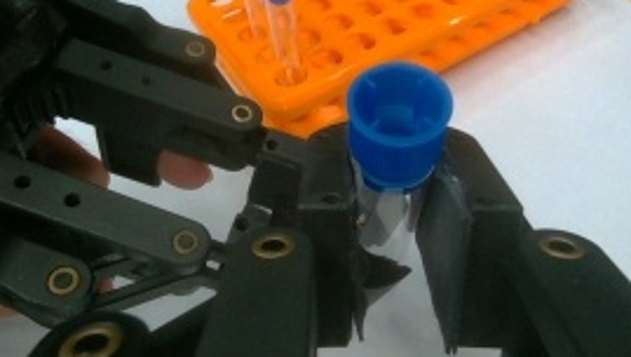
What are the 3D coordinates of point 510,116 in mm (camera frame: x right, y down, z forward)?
(115, -37, 295)

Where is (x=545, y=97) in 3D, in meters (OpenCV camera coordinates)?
(0.139, -0.049, 0.300)

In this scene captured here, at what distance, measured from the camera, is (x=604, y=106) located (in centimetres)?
29.1

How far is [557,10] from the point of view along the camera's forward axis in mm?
345

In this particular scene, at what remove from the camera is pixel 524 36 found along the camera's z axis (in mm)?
334

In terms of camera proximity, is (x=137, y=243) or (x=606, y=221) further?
(x=606, y=221)

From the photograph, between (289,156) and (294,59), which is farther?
(294,59)

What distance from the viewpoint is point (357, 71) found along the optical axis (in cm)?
26.8

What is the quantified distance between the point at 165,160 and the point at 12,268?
65 millimetres

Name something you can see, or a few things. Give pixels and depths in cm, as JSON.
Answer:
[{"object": "blue cap", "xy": [399, 125], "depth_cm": 7.5}]

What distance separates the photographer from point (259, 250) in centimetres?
6.9

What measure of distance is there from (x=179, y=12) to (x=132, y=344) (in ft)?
1.237

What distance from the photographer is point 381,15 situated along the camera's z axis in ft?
0.943

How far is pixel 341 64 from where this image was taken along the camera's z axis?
0.880 feet

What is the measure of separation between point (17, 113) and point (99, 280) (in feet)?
0.150

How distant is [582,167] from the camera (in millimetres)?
269

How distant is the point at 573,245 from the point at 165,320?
21.4 centimetres
